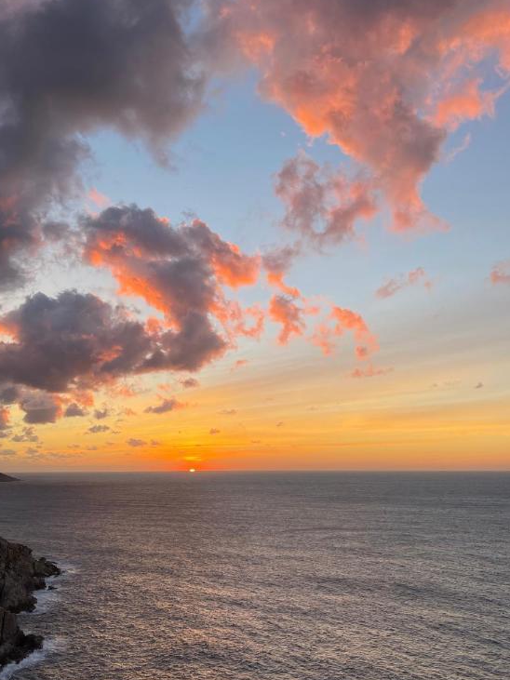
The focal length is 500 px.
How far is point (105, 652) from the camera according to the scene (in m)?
52.5

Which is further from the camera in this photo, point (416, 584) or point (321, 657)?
point (416, 584)

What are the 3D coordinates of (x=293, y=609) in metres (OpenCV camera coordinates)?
(5.00, 35.95, 66.81)

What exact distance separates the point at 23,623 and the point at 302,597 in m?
37.5

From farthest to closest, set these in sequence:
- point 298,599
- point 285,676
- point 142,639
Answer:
point 298,599
point 142,639
point 285,676

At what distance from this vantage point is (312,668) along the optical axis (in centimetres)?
4945

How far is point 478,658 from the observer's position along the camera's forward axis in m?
52.2

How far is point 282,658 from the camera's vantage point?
51604mm

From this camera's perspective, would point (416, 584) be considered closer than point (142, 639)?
No

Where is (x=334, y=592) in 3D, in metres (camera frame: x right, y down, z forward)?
(11.79, 37.92, 75.67)

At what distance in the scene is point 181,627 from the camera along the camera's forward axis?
60587mm

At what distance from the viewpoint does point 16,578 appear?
6862cm

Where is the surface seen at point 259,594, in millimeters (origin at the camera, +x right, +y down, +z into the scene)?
(472, 37665, 73810)

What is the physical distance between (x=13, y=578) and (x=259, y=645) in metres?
35.8

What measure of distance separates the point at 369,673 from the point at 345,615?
54.5 ft

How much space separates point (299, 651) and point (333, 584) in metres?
28.1

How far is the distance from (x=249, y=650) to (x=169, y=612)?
1678cm

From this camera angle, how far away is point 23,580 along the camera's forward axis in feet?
238

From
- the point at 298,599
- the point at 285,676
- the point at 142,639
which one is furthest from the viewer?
the point at 298,599

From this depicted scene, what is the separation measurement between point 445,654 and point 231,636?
75.5 feet

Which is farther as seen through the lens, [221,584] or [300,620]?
[221,584]

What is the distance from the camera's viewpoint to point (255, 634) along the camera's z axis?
5813 centimetres

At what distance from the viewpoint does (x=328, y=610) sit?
66.8 metres
